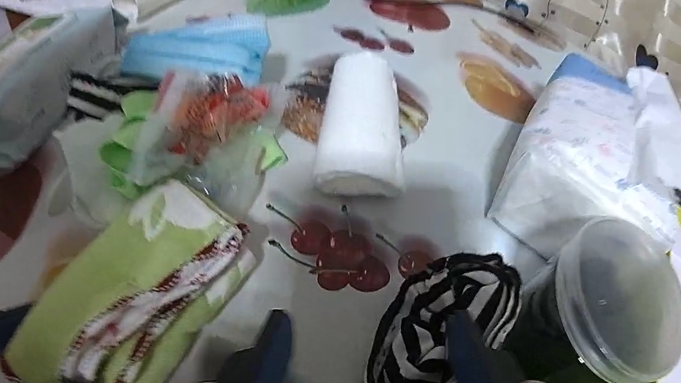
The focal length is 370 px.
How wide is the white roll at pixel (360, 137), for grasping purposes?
1.6 inches
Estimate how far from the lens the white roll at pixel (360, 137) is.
7.0 inches
